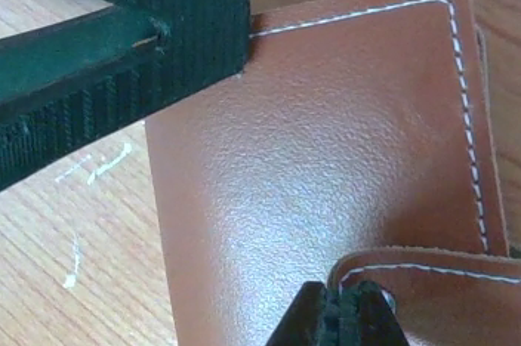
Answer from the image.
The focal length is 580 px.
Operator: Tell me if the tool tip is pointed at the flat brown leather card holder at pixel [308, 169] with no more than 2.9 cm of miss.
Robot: Yes.
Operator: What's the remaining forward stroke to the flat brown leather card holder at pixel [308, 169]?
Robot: Approx. 0.7 in.
